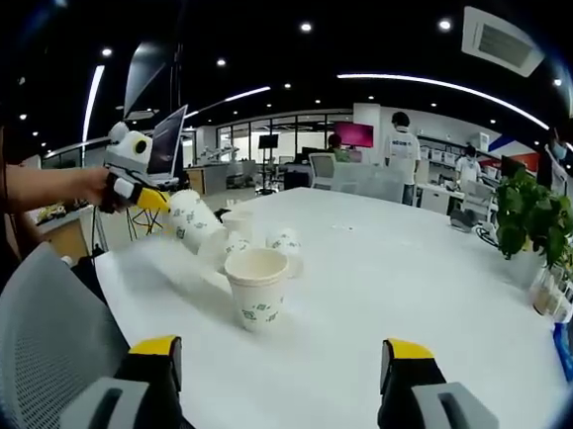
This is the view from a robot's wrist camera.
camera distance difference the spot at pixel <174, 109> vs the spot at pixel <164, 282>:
30 cm
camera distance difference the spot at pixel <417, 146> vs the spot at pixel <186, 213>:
166 cm
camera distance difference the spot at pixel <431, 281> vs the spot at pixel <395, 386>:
28 cm
